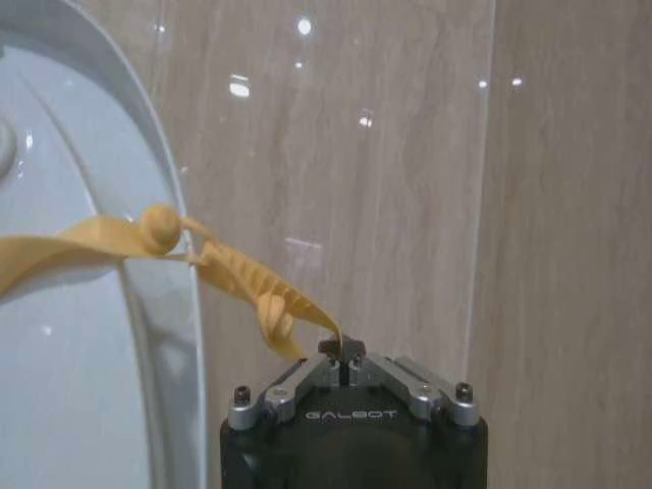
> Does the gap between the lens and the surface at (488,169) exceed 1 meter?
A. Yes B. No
B.
